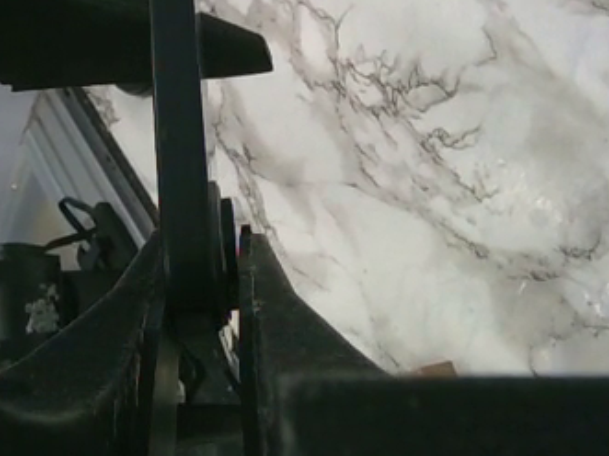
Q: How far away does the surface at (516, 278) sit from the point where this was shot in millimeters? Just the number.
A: 346
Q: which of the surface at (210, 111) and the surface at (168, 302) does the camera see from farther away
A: surface at (210, 111)
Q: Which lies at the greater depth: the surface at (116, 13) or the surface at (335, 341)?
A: surface at (116, 13)
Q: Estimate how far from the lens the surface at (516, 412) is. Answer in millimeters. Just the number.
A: 35
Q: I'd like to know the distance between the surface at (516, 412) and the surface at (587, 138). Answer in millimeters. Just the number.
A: 309
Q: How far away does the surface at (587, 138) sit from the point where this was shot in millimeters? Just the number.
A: 319
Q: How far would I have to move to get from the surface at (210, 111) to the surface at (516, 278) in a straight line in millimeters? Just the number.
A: 262
